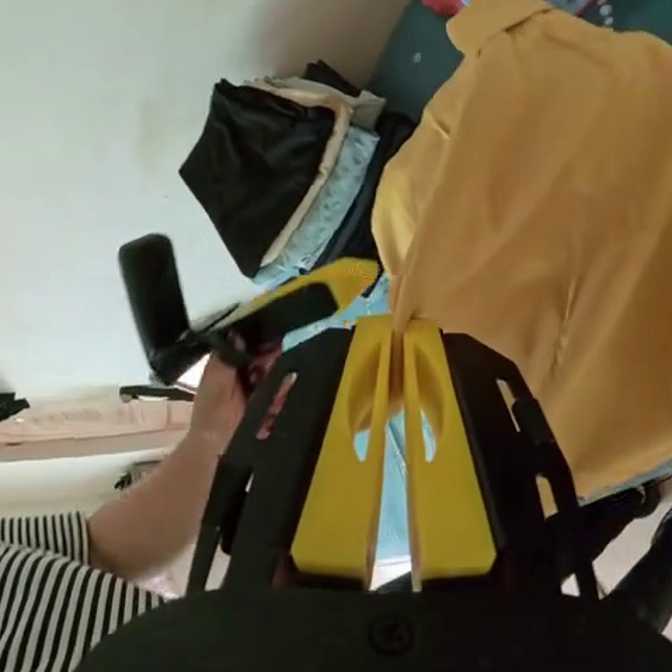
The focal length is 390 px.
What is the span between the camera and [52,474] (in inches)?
120.94

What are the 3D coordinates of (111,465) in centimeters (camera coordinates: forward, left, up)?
(323.6, 209.9, -117.1)

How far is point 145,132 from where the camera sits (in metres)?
1.093

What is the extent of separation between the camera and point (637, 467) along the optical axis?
24.5 cm

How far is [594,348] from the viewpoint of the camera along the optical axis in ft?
0.893

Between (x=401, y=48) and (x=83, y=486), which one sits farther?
(x=83, y=486)

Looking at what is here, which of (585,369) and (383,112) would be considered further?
(383,112)

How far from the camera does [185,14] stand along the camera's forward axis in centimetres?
80.6

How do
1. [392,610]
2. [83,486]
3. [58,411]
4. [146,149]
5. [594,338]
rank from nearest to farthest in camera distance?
[392,610]
[594,338]
[146,149]
[58,411]
[83,486]

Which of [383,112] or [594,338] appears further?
[383,112]

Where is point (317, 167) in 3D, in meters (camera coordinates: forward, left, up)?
(0.706, 0.041, 0.318)

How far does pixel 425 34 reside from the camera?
0.833m

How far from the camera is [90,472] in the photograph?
321.9 centimetres

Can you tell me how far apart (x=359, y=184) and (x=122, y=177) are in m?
0.963

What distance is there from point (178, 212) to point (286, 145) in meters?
0.884

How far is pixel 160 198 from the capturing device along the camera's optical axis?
134.7 cm

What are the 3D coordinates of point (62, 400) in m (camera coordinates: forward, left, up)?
(2.339, 1.886, -0.435)

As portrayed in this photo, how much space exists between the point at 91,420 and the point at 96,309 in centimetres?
146.6

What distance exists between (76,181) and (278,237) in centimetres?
91.7

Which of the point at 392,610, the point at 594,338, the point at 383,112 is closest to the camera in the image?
the point at 392,610

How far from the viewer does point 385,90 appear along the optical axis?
102.4cm

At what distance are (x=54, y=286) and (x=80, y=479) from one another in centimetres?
271.4

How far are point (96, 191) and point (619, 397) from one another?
1.548 metres
